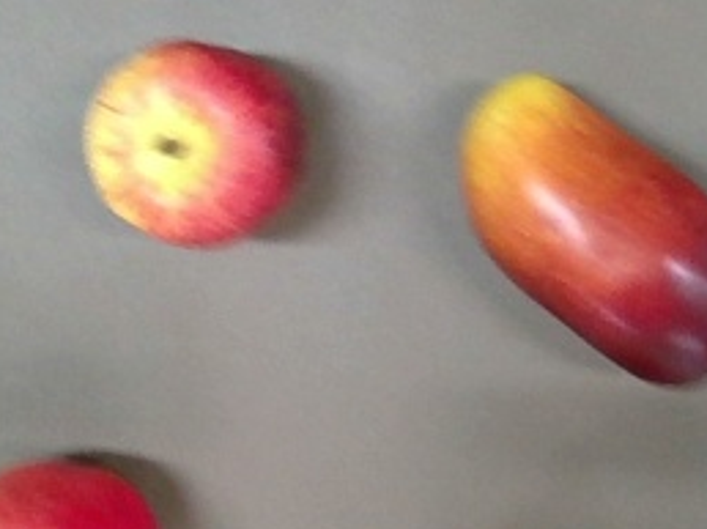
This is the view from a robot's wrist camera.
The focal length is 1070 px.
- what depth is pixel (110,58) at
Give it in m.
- Approx. 0.414 meters.
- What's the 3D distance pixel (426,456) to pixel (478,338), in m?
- Approx. 0.051 meters.
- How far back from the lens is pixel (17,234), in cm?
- Approx. 42.8 centimeters.
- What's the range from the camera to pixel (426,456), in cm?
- Approx. 40.8 centimeters.
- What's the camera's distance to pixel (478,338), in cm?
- Approx. 40.0 centimeters.
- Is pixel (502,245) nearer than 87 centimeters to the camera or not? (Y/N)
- Y.
